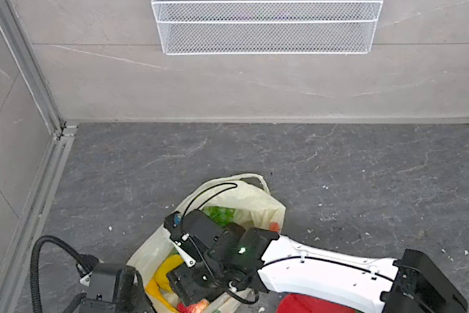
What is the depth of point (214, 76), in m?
1.161
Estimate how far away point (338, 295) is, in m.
0.575
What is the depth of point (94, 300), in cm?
64.2
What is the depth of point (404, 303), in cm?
50.5
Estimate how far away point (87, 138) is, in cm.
120.3
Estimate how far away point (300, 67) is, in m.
1.141
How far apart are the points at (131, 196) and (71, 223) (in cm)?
14.0
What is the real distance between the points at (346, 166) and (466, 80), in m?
0.377
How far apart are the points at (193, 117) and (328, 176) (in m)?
0.401
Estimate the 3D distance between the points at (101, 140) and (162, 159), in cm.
17.9
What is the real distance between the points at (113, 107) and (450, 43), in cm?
84.8
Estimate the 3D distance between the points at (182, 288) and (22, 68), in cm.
68.3
